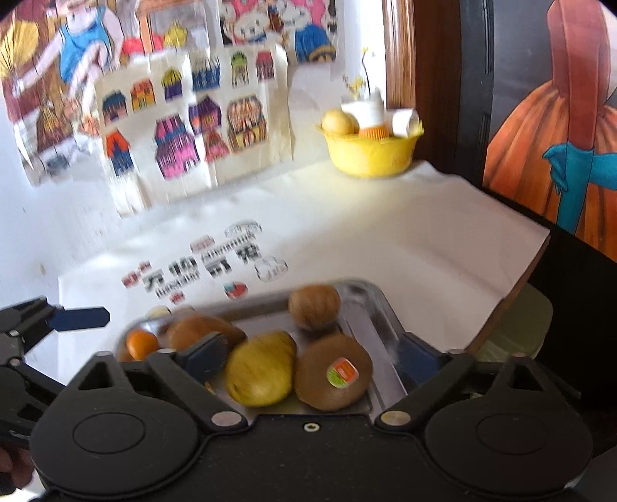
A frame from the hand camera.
- Which one is closer up, pixel (326, 167) or pixel (524, 239)? Use a full sentence.
- Comparing pixel (326, 167) and pixel (524, 239), the smaller distance from the camera belongs to pixel (524, 239).
- Range to pixel (327, 480), in inches? Use a full sentence.
- The camera's distance to pixel (327, 480) comes out to 1.6 inches.
- Which is further into the scene, pixel (474, 303) or pixel (240, 179)? Use a full sentence.
- Looking at pixel (474, 303) and pixel (240, 179), the one further back is pixel (240, 179).
- Checking: how far is pixel (477, 47) from my camera right now, in inches? Use a full sentence.
- Along the camera's viewing axis, pixel (477, 47) is 18.5 inches out.
- What's the depth to pixel (146, 75), in inches? Use a full sentence.
- From the look of it, pixel (146, 75) is 12.9 inches from the camera.
- What distance separates pixel (474, 303) from pixel (524, 239), in inches? Use a full sentence.
- The distance from pixel (474, 303) to pixel (524, 239) is 7.9 inches.
